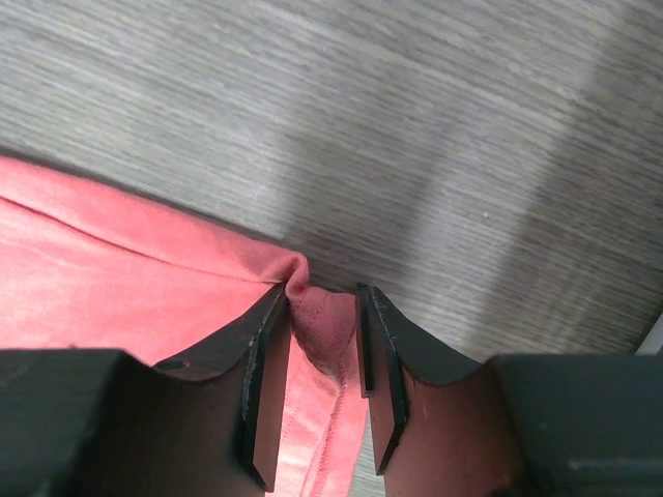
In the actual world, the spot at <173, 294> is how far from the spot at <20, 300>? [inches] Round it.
2 inches
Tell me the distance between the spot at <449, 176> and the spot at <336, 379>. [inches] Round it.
3 inches
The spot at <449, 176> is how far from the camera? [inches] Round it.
5 inches
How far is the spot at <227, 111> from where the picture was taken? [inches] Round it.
5 inches
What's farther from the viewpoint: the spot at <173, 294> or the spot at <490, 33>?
the spot at <173, 294>
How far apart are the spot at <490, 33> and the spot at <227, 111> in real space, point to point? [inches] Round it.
3 inches
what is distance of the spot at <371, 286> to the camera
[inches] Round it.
6 inches
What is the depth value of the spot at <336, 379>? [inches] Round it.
6 inches
